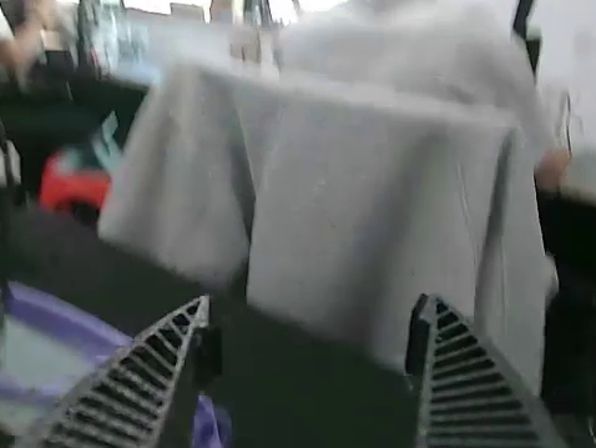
Depth estimate for the surface at (579, 104), please. Report lengths in centimeters.
Answer:
~179 centimeters
In this picture, how far from the camera is the surface at (516, 206) in centimeters?
Answer:
~56 centimeters
Compared with the surface at (336, 31), is the surface at (94, 242) farther from the camera?
Answer:
No
Tell me how far into the scene the surface at (378, 370) sits, measured from the camera. Report lengths in centimeters.
Answer:
~53 centimeters
